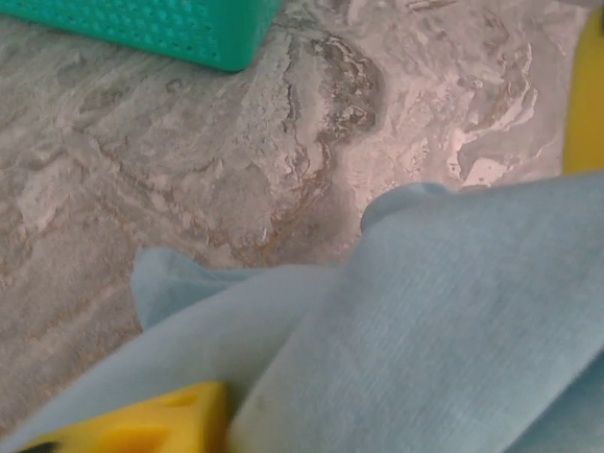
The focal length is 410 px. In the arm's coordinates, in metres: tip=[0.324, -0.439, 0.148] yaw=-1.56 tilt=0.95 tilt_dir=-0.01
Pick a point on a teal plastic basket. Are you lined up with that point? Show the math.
Teal plastic basket: at (218, 33)
Where the gripper would land if lowered straight down: (292, 443)
Offset right in the image ≈ -0.050 m
Offset up in the image ≈ 0.245 m
Image right, in the arm's axes = (cos(yaw), sin(yaw)) = (cos(-1.56), sin(-1.56)) = (0.011, -1.000)
Image up, in the arm's axes = (-sin(yaw), cos(yaw)) = (1.000, 0.011)
Move = offset right · image right + offset up · image up = -0.050 · (0.011, -1.000) + 0.245 · (1.000, 0.011) = (0.244, 0.053) m
New position = tip + move = (0.324, -0.439) + (0.244, 0.053) = (0.568, -0.386) m
Distance to move = √(0.244² + 0.053²) = 0.250 m
Lined up (within 0.02 m)? 0.250 ≥ 0.02, so no
